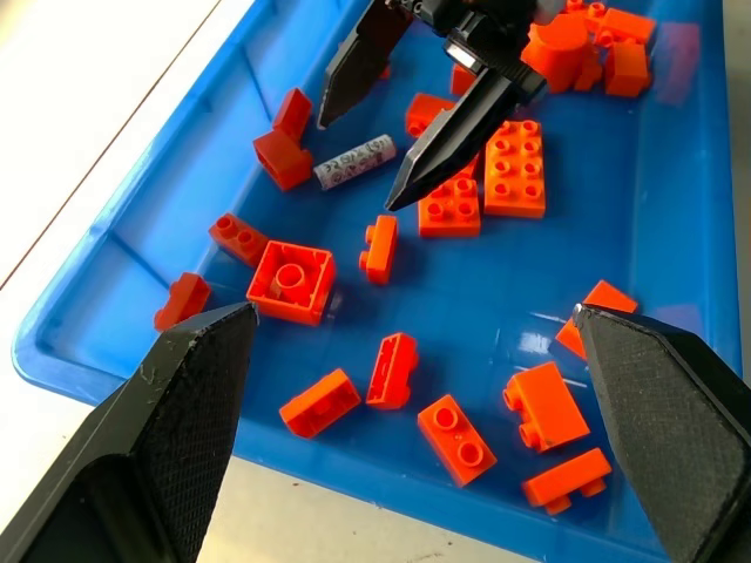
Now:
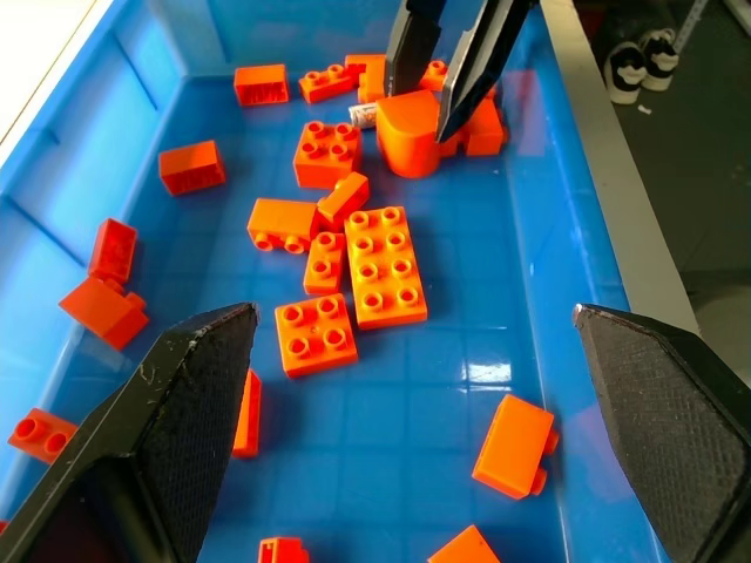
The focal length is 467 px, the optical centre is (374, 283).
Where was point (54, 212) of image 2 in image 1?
[263, 69]
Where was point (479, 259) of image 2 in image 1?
[598, 181]
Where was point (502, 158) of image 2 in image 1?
[639, 102]
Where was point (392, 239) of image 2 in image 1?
[526, 146]
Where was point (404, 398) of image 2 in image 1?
[511, 271]
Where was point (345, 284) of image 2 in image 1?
[479, 175]
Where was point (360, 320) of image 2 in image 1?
[487, 204]
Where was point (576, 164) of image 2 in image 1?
[717, 99]
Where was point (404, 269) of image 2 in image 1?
[532, 171]
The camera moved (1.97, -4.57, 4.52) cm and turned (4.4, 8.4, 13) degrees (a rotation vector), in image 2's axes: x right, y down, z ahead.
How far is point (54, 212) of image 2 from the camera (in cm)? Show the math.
Match in image 1: (263, 69)
Lens distortion: small
Without the rotation = (263, 69) rotated by (-4.4, -8.4, -13) degrees = (149, 139)
Disparity in x = 149 − 54 = 95 px
Pixels from centre = 149 − 374 = -225 px
Depth = (focal length × move right − pixels from centre × move ahead) / disparity = (467 × 1.97 − (-225) × 4.52) / 95 = (919.99 − (-1017)) / 95 = 1936.99 / 95 = 20.4 cm
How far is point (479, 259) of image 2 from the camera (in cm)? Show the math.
Match in image 1: (598, 181)
Lens distortion: small
Without the rotation = (598, 181) rotated by (-4.4, -8.4, -13) degrees = (494, 185)
Disparity in y = 185 − 259 = -74 px
Pixels from centre = 185 − 283 = -98 px
Depth = (focal length × move down − pixels from centre × move ahead) / disparity = (467 × (-4.57) − (-98) × 4.52) / (-74) = (-2134.19 − (-442.96)) / (-74) = -1691.23 / (-74) = 22.9 cm
